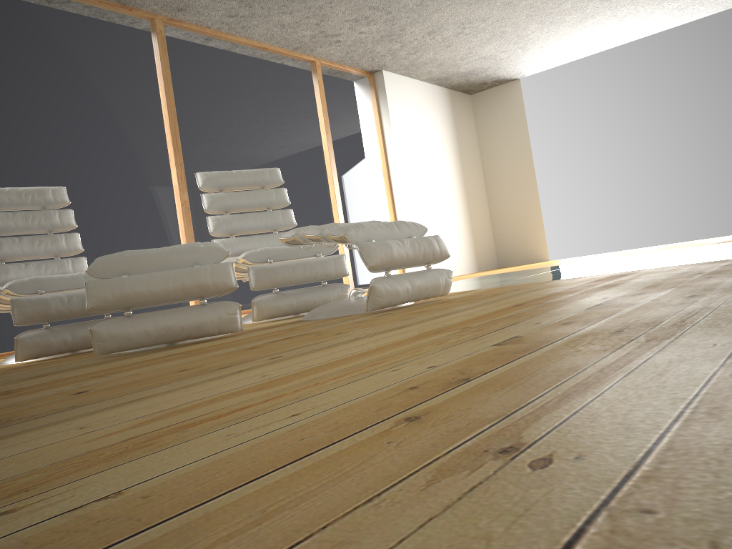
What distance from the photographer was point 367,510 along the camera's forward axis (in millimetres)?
426

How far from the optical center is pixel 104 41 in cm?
462

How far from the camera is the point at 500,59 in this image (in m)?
7.47

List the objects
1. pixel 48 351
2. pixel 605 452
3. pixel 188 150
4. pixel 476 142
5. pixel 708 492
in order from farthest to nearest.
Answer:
pixel 476 142 > pixel 188 150 > pixel 48 351 > pixel 605 452 > pixel 708 492

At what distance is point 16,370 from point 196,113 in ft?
10.4

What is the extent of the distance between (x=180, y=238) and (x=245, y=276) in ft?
4.91

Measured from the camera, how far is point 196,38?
530 cm

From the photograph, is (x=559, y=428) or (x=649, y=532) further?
(x=559, y=428)

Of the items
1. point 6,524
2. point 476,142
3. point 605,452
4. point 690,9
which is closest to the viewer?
point 605,452

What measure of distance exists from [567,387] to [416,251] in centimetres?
208

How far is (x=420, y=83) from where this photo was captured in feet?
25.6

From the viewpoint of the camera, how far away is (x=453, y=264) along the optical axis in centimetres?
782

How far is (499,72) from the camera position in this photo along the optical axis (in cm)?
798

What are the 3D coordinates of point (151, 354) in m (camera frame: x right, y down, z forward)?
(-0.75, 0.35, 2.21)

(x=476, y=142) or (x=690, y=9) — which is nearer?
(x=690, y=9)

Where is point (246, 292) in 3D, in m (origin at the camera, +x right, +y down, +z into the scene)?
(-1.00, 0.31, 5.34)

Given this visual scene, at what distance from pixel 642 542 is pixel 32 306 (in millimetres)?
3008

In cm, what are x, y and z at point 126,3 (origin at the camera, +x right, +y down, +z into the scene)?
(-179, -189, 475)

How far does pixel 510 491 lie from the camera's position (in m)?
0.42

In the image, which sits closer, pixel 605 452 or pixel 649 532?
pixel 649 532

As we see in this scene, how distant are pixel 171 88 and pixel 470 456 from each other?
5.00m

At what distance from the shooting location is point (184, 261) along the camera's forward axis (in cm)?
259

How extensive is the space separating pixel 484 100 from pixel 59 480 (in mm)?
8658
